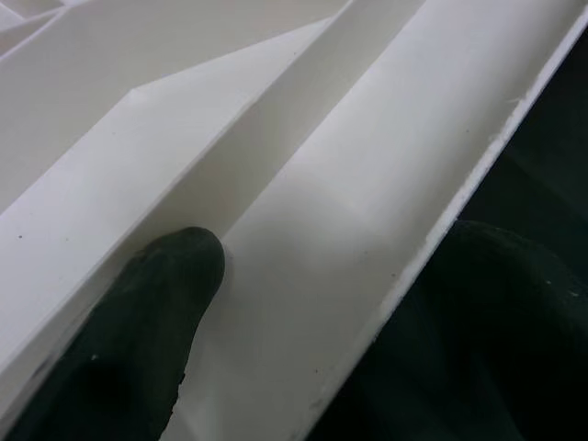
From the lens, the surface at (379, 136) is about 11.8 centimeters away.
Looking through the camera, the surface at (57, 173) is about 16.7 centimeters away.
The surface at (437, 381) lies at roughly 8.4 centimeters from the camera.
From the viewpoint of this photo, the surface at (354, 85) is 13.2 centimeters away.
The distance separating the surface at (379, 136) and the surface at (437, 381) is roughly 7.2 centimeters.
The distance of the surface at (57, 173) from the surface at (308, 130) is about 12.1 centimeters.
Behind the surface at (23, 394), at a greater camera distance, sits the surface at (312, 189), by 5.6 centimeters.
